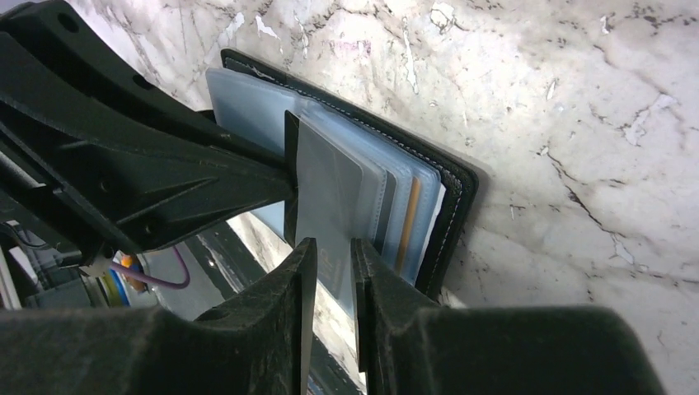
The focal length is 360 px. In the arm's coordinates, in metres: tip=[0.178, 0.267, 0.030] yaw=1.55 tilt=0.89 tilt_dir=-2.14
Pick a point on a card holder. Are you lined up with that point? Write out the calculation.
Card holder: pixel (459, 180)
Spot straight below the gripper: (350, 236)
Gap right in the picture: about 0.044 m
Gap up in the picture: about 0.038 m
Picture right, in the arm's axes = (cos(yaw), sin(yaw)) = (cos(1.55), sin(1.55)) = (0.021, 1.000)
Picture up, in the arm's axes = (-sin(yaw), cos(yaw)) = (-1.000, 0.021)
Move = gap right * picture right + gap up * picture up = 0.044 * (0.021, 1.000) + 0.038 * (-1.000, 0.021) = (-0.037, 0.045) m
Target = tip + move = (0.178, 0.267) + (-0.037, 0.045) = (0.141, 0.312) m
Distance to move = sqrt((-0.037)^2 + 0.045^2) = 0.058 m
Lined up (within 0.02 m)? 0.058 >= 0.02, so no
